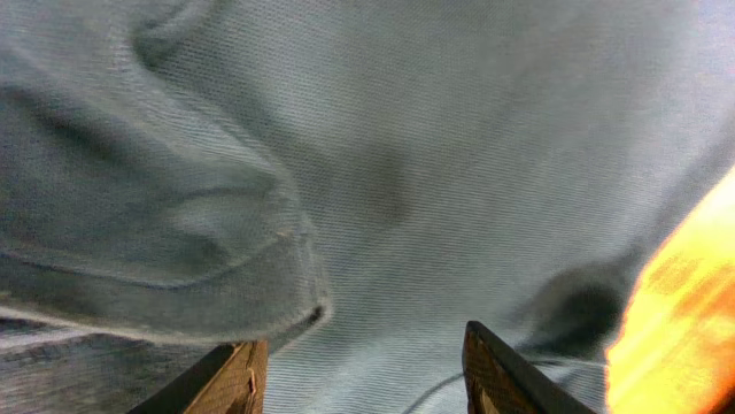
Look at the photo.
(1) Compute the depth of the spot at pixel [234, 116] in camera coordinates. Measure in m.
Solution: 0.099m or so.
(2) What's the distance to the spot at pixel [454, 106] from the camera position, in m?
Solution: It's 0.121m away.
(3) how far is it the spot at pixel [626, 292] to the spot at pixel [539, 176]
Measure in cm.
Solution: Straight line: 7.1cm.
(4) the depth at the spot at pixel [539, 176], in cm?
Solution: Close to 14.0cm.
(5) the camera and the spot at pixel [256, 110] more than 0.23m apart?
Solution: No
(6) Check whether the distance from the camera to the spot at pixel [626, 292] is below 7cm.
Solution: No
